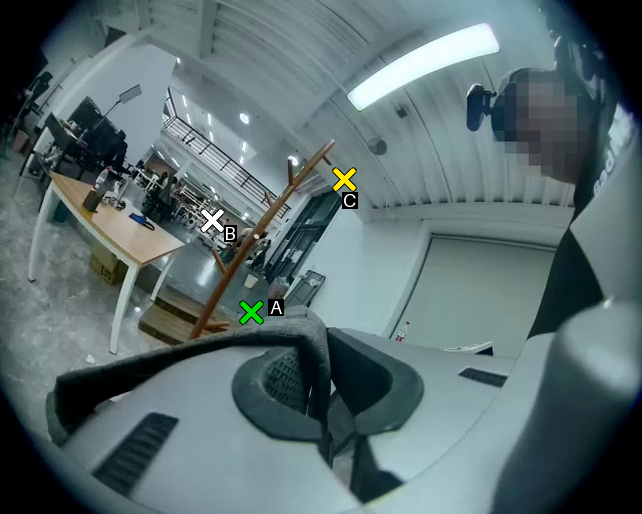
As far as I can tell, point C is 2.3 m from the camera.
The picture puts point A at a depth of 2.1 m.
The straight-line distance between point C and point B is 7.1 m.
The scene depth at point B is 6.5 m.
